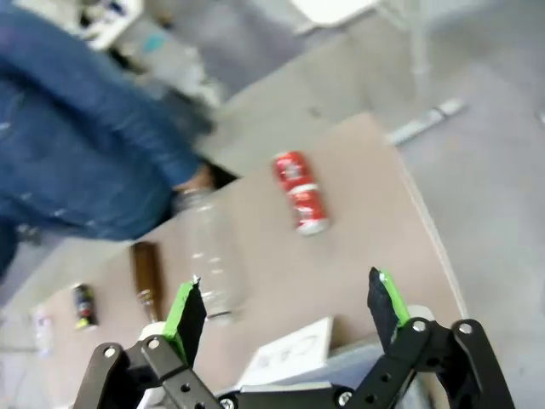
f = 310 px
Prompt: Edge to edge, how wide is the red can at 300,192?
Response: 4.1 cm

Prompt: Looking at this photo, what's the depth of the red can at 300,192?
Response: 46.0 cm

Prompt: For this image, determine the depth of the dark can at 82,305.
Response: 64.6 cm

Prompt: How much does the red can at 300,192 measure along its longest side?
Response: 7.3 cm

